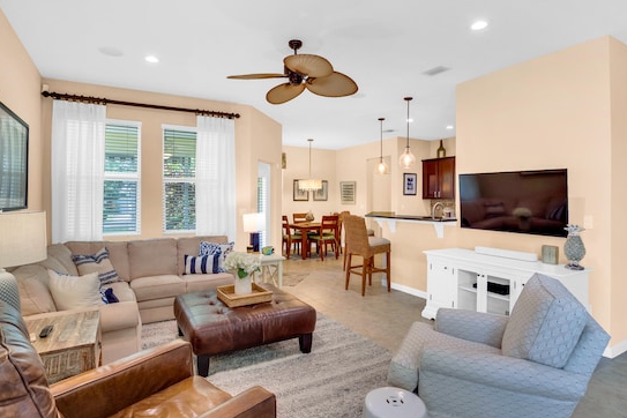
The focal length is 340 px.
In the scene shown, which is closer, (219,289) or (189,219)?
(219,289)

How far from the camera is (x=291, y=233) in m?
8.29

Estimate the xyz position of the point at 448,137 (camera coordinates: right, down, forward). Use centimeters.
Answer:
(306, -162, 794)

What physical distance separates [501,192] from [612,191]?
0.88 m

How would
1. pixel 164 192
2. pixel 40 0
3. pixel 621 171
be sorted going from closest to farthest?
pixel 40 0, pixel 621 171, pixel 164 192

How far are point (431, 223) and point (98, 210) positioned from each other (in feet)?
13.7

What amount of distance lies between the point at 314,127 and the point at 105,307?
505 cm

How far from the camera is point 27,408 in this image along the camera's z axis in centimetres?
86

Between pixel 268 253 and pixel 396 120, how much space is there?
11.1 feet

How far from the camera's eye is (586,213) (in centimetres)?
319

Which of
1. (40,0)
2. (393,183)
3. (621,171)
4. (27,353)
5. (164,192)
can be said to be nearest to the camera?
(27,353)

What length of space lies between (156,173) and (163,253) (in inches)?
45.3

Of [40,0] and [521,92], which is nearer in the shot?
[40,0]

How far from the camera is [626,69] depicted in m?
3.18

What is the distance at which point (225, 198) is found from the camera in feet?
16.1

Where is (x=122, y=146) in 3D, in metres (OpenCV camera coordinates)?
(-2.53, -0.83, 4.44)

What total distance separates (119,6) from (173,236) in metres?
3.03

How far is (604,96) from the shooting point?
3026mm

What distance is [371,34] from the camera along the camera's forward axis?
2909 mm

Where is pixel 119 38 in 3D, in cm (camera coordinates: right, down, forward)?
(-173, -152, 296)

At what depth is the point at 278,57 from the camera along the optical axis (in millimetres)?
3342

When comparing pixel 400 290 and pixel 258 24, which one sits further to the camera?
pixel 400 290

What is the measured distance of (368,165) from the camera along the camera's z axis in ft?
29.0
